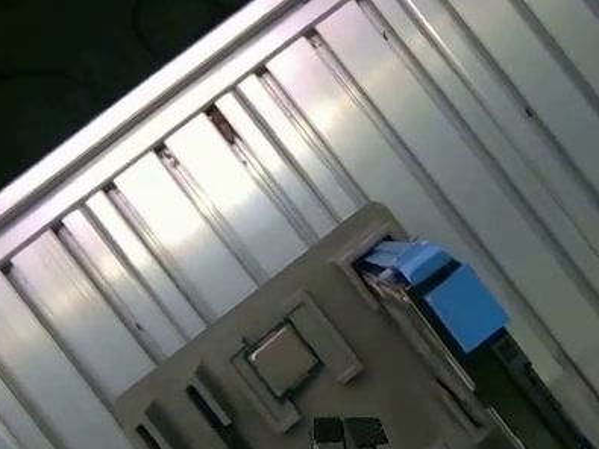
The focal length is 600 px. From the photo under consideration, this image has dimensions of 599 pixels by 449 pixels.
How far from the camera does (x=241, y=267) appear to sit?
0.377m

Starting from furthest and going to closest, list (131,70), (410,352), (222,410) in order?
(131,70) → (410,352) → (222,410)

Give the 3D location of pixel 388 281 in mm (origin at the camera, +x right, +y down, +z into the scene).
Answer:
(37, 23, 249)

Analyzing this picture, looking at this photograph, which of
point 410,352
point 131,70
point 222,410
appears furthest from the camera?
point 131,70

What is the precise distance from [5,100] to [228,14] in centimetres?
48.3

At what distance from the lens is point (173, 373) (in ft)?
1.199

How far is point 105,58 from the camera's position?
121.3 centimetres

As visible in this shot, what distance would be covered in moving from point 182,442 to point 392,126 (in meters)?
0.233

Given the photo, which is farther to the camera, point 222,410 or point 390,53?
point 390,53

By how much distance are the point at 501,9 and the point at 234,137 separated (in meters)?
0.192

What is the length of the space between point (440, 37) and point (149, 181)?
20.7cm

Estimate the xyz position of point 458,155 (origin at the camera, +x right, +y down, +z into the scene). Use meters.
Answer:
(0.101, -0.044, 0.382)

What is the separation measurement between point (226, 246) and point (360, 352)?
105 mm

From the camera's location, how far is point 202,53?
1.240 feet

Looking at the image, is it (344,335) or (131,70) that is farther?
(131,70)

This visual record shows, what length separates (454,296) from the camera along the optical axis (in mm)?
219

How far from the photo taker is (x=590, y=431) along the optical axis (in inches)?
14.94

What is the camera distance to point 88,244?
14.78 inches

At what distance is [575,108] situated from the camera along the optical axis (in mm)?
385

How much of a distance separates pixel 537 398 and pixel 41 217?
11.76 inches

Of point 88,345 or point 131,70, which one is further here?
point 131,70

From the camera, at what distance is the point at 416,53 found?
1.257 ft

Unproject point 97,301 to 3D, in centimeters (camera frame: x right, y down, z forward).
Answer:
(-12.5, 4.7, 37.4)
